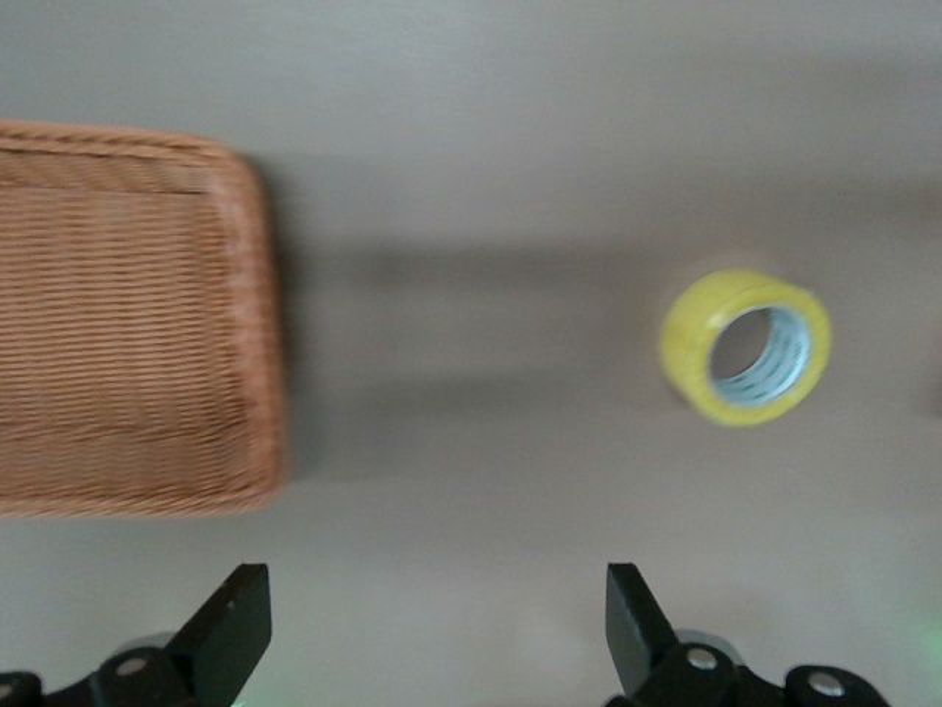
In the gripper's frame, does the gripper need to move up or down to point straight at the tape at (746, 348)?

Up

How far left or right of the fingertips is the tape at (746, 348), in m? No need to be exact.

0.22 metres right

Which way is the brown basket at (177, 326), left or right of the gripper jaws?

Left

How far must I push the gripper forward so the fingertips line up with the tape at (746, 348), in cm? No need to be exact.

Approx. 29 centimetres

